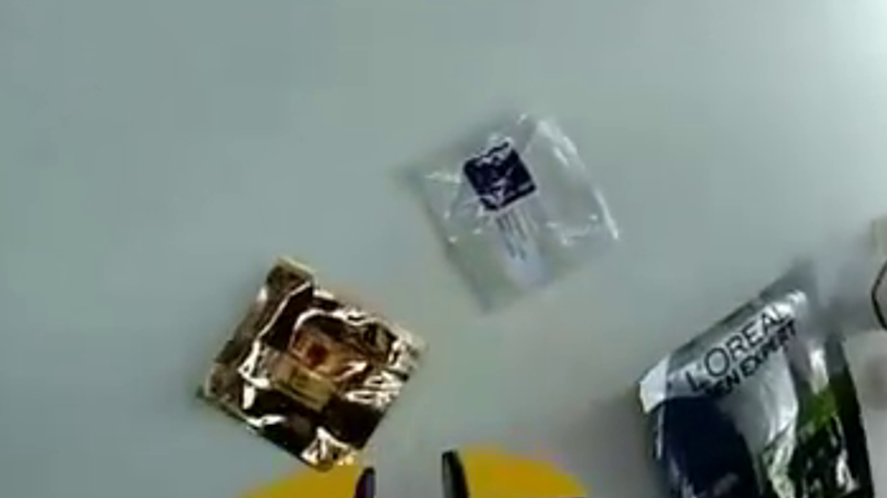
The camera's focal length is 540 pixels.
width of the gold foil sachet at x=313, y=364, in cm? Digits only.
6.1
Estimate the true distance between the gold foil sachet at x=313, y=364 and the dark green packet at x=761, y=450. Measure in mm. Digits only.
195
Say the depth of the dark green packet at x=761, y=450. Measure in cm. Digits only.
17.1
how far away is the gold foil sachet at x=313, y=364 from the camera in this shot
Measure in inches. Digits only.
7.4
